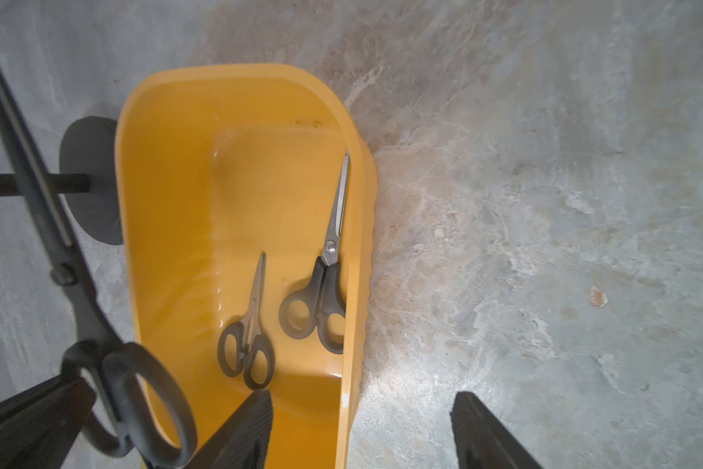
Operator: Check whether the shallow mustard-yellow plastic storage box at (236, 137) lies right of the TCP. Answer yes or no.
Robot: No.
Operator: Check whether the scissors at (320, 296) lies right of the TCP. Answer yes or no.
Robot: No.
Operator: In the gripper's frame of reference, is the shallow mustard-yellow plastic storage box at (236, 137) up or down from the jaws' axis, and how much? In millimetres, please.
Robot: Move the gripper 64 mm up.
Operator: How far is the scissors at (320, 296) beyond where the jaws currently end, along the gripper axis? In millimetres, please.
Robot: Close to 116 mm.
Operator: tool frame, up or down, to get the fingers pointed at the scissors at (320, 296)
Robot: Go down.
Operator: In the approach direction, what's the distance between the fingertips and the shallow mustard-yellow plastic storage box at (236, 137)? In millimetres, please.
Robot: Something like 165 mm.
